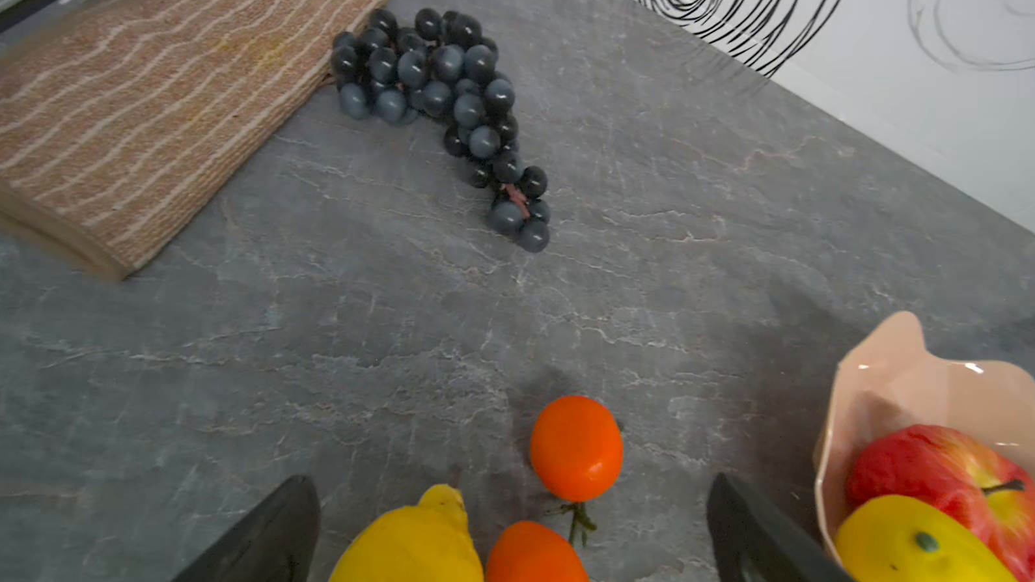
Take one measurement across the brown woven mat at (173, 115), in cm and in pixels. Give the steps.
True size ≈ 12.2 cm
Opposite edges: (68, 13), (234, 174)
Size in the image = √((234 − 68)² + (174 − 13)²) = 231 px
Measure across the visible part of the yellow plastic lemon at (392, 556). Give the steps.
True size ≈ 4.6 cm
Opposite edges: (342, 556), (478, 556)
Size in the image = 478 − 342 = 136 px
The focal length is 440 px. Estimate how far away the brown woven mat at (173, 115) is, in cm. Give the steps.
Depth = focal length × true size ÷ size in the image = 440 × 12.2 ÷ 231 = 23.2 cm
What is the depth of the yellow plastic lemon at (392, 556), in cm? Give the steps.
Depth = focal length × true size ÷ size in the image = 440 × 4.6 ÷ 136 = 14.9 cm
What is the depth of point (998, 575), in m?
0.170
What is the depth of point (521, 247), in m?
0.272
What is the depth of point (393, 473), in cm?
19.4
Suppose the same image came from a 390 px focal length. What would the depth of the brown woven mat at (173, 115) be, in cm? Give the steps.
Depth = focal length × true size ÷ size in the image = 390 × 12.2 ÷ 231 = 20.6 cm
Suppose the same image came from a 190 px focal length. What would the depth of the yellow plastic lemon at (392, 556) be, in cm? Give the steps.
Depth = focal length × true size ÷ size in the image = 190 × 4.6 ÷ 136 = 6.4 cm
